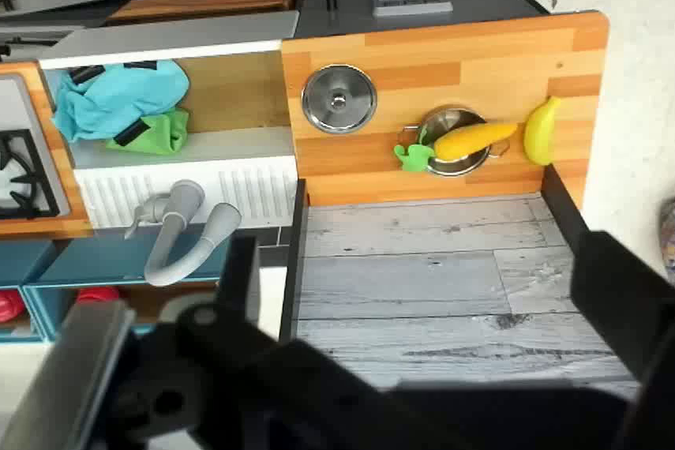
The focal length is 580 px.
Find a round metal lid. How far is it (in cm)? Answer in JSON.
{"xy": [339, 92], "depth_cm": 75.2}
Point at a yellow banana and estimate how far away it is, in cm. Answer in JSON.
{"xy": [539, 128], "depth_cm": 75.2}
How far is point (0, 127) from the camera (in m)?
0.846
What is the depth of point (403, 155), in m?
0.782
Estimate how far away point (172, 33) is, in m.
0.860
